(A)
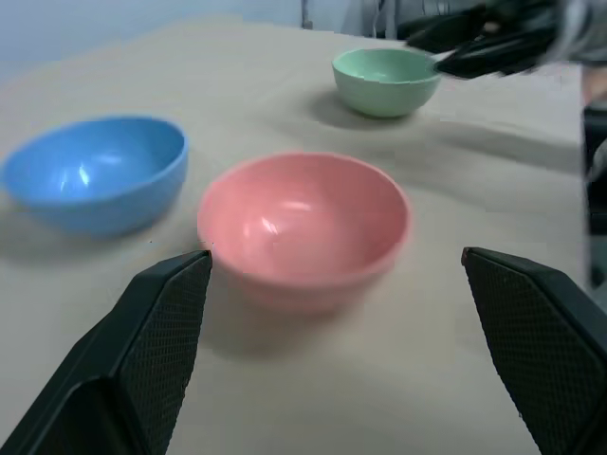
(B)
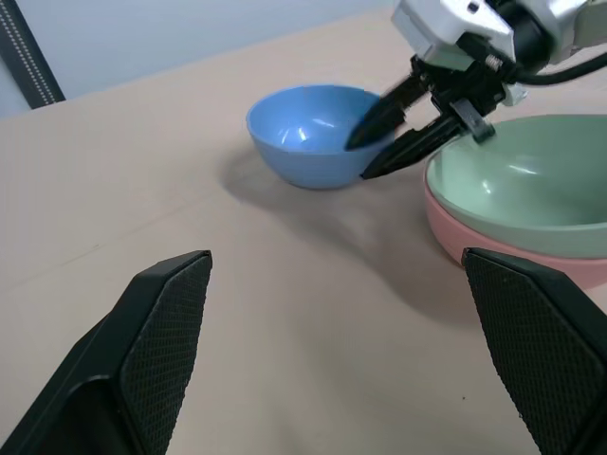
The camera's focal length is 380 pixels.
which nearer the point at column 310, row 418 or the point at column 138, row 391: The point at column 138, row 391
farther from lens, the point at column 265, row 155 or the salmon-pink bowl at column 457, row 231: The point at column 265, row 155
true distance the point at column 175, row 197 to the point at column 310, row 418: 0.237 m
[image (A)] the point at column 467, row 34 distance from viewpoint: 0.329 m
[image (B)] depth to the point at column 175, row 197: 0.345 m
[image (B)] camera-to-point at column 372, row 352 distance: 0.206 m
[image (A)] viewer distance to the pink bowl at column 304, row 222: 0.286 m
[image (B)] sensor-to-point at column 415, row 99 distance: 0.279 m
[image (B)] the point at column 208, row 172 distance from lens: 0.372 m
